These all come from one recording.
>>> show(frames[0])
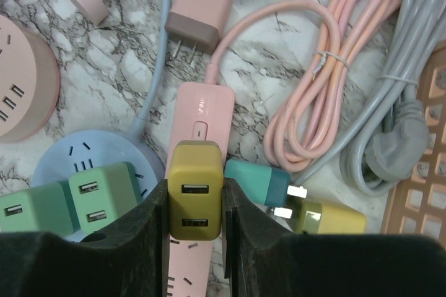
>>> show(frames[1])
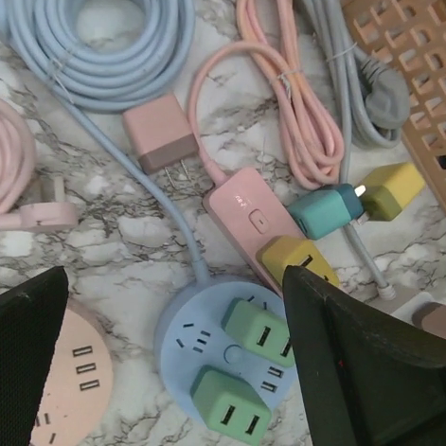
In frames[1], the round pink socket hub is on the left.
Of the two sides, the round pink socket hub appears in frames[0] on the left.
